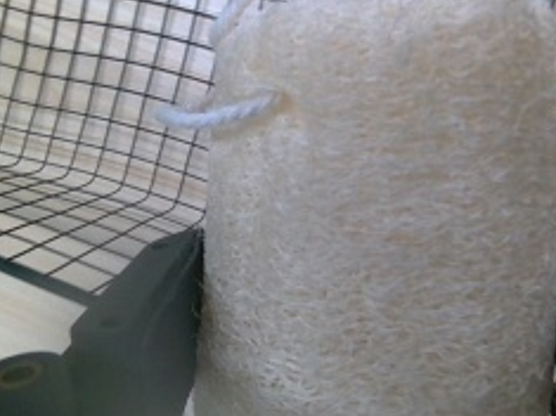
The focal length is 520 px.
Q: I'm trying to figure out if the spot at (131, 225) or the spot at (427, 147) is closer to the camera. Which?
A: spot at (427, 147)
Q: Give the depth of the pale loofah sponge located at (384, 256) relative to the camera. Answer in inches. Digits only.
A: 2.6
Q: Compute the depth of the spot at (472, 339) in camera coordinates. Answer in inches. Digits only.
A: 2.7
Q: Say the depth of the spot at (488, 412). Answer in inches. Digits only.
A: 2.7
